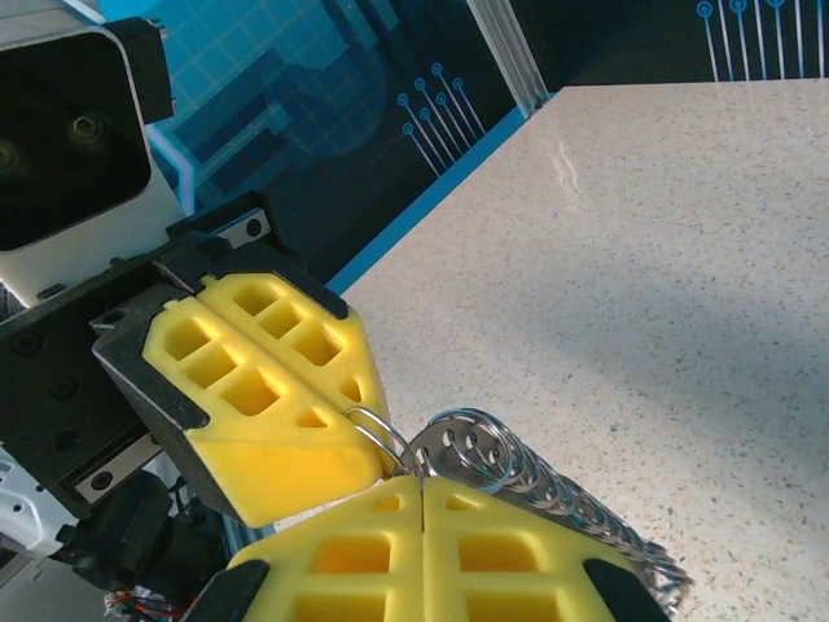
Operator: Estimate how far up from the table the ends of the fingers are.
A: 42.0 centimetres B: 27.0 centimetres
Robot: B: 27.0 centimetres
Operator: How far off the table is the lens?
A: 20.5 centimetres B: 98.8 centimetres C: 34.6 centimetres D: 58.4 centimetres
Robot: C: 34.6 centimetres
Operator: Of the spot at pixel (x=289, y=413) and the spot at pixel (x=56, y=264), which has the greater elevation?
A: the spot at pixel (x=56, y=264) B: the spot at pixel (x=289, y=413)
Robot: A: the spot at pixel (x=56, y=264)
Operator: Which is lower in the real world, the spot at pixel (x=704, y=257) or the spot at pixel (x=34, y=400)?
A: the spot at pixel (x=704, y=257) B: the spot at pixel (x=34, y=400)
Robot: A: the spot at pixel (x=704, y=257)
